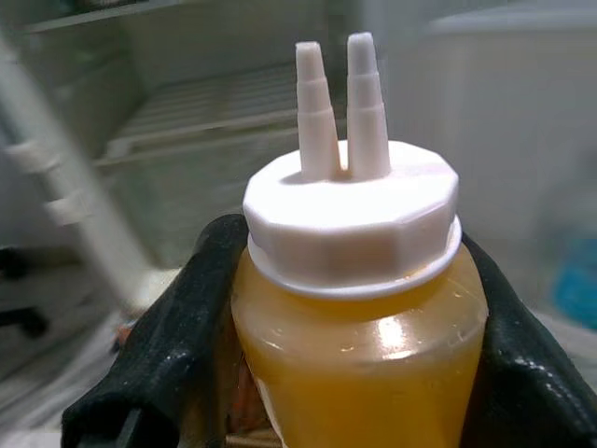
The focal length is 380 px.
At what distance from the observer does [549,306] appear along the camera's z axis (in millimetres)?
329

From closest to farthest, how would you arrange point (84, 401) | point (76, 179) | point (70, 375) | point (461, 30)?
point (84, 401), point (461, 30), point (76, 179), point (70, 375)

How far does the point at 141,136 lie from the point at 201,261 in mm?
512

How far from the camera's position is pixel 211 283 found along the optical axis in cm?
6.3

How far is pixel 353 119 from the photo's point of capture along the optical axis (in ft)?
0.198

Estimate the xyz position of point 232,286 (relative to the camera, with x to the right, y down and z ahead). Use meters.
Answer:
(-0.011, 0.011, 0.067)

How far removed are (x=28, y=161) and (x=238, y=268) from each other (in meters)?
0.498

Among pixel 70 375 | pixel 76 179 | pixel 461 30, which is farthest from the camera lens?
pixel 70 375

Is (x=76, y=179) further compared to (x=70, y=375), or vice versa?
(x=70, y=375)

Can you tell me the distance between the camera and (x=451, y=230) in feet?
0.207

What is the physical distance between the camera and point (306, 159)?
0.207 ft

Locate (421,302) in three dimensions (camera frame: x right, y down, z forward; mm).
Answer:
(19, 12, 58)

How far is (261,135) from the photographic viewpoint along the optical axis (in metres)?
0.519

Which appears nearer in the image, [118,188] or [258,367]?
[258,367]

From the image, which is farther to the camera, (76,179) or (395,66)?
(76,179)

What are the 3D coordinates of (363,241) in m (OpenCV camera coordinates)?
(0.010, 0.003, 0.053)

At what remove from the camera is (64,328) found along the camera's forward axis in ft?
3.124

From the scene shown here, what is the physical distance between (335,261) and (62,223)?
0.551 m

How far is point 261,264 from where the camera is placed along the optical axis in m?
0.063

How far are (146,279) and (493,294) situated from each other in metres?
0.642

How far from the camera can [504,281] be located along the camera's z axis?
0.065 m

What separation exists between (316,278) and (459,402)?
0.031 metres
